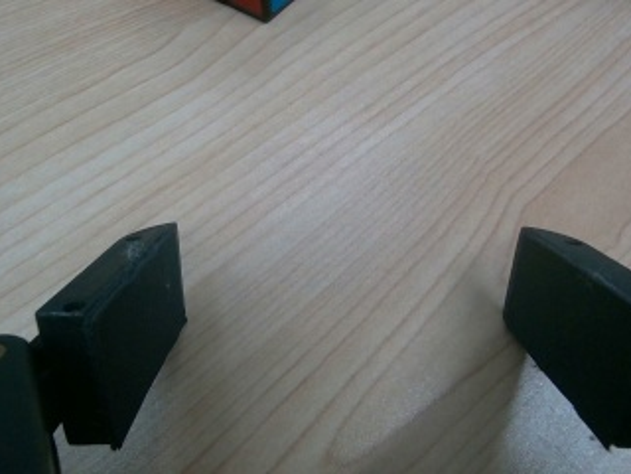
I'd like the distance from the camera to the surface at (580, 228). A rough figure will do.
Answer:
Roughly 11 cm.
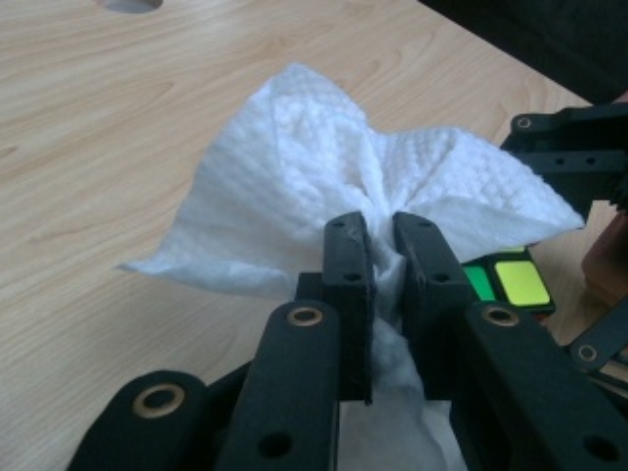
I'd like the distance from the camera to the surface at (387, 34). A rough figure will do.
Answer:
Roughly 38 cm.
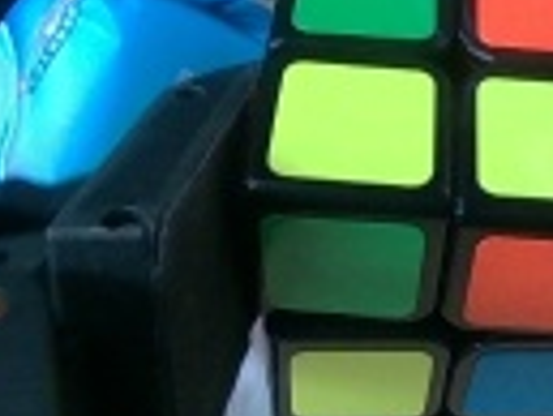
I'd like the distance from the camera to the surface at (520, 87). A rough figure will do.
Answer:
Roughly 8 cm.
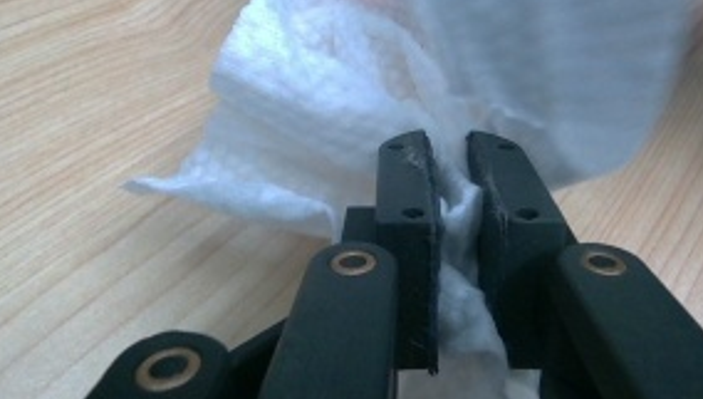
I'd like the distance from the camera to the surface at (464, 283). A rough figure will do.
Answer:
Roughly 9 cm.
